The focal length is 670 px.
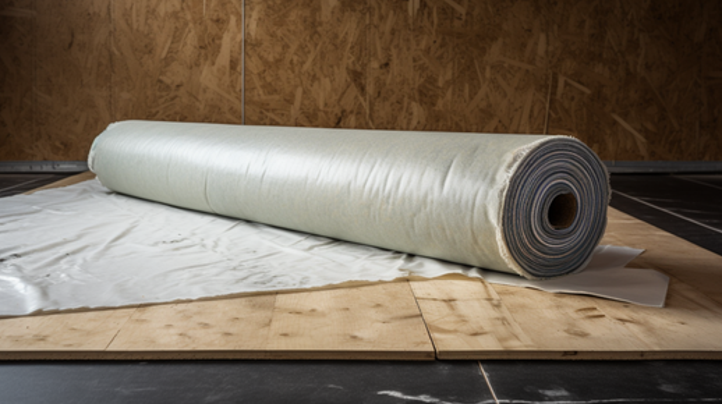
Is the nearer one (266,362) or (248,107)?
(266,362)

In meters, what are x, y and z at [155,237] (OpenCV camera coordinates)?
(-0.86, 0.15, 2.82)

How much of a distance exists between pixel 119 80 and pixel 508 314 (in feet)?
15.5

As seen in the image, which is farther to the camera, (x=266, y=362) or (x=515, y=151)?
(x=515, y=151)

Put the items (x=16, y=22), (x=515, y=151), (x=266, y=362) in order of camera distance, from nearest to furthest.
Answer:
(x=266, y=362), (x=515, y=151), (x=16, y=22)

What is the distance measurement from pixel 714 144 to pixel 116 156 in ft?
16.9

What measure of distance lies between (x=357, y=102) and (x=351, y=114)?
12cm

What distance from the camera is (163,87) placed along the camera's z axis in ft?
18.8

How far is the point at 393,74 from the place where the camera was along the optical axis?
5814 mm

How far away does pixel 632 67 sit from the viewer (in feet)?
19.6

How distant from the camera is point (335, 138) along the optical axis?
2.85 meters

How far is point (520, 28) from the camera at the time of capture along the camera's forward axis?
5849mm

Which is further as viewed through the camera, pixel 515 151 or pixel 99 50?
pixel 99 50

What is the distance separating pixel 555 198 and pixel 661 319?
62 centimetres

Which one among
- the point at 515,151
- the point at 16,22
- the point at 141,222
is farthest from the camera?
the point at 16,22

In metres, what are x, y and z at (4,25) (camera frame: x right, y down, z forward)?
(-2.91, -1.44, 5.47)

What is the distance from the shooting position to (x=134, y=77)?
5.68 m

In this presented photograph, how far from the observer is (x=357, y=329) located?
1.70 meters

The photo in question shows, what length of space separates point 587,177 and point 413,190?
0.59 meters

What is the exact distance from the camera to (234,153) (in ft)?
10.2

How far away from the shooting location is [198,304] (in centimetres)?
190

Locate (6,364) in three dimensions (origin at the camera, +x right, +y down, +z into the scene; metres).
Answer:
(-0.79, 0.36, 1.49)

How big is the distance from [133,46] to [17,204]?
99.1 inches
